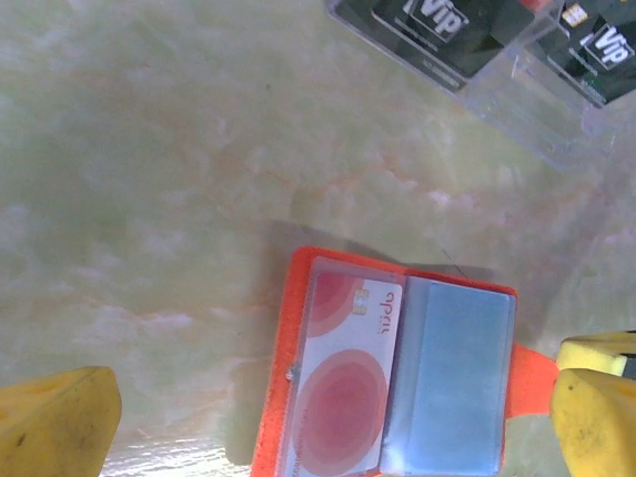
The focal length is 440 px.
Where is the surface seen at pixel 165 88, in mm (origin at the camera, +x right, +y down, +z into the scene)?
(-61, -60, 173)

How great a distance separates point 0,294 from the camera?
0.148 m

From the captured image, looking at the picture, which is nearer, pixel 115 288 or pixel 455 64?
pixel 115 288

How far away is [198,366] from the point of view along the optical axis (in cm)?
17.8

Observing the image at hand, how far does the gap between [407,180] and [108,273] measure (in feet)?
0.490

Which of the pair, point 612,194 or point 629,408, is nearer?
point 629,408

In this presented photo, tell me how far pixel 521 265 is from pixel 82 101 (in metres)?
0.253

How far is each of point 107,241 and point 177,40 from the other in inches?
3.34

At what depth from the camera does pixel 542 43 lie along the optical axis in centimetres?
23.1

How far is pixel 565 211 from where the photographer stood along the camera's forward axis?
11.72 inches

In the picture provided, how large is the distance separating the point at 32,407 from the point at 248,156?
0.437 ft

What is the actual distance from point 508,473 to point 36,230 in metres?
0.282

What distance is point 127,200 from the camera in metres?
0.166

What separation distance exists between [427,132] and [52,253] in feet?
0.612

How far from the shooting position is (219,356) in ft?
0.598

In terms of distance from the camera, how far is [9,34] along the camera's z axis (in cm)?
14.9

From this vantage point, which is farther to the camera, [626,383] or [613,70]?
[613,70]

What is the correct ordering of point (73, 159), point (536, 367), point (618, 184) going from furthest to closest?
point (618, 184) → point (536, 367) → point (73, 159)

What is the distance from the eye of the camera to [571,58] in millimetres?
242

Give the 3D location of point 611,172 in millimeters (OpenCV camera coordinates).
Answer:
(226, -51, 326)

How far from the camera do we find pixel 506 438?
0.263m

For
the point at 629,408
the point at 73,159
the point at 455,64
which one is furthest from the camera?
the point at 455,64

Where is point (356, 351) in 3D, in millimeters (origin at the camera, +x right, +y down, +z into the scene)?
(17, 50, 194)
